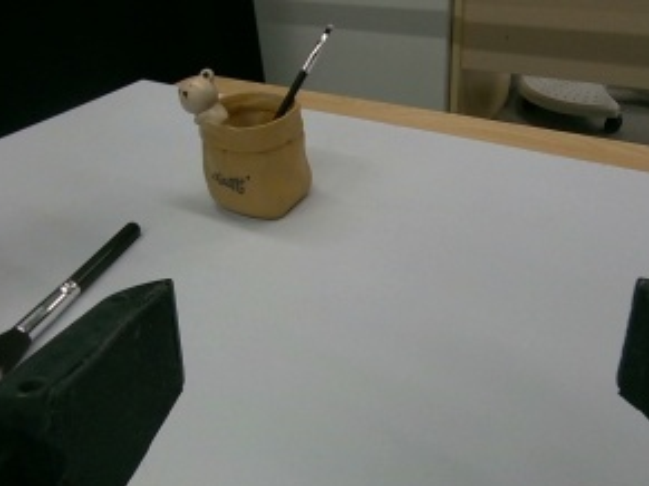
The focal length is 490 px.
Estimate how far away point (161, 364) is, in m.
0.080
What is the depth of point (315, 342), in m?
0.277
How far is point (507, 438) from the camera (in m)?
0.223
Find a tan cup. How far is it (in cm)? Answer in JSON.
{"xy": [257, 168], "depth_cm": 35.0}
